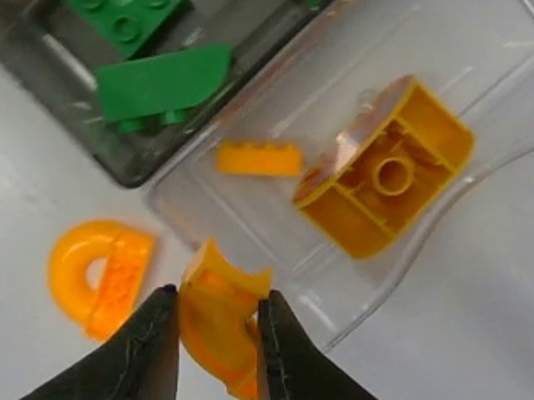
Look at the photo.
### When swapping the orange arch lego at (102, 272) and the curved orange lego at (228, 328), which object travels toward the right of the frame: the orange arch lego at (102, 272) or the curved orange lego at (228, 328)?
The orange arch lego

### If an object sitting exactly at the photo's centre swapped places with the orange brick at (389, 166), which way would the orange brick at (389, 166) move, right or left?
Left

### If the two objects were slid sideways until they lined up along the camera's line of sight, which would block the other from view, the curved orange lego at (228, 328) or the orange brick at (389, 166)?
The curved orange lego

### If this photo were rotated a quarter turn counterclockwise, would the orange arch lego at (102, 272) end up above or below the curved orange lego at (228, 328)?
Below

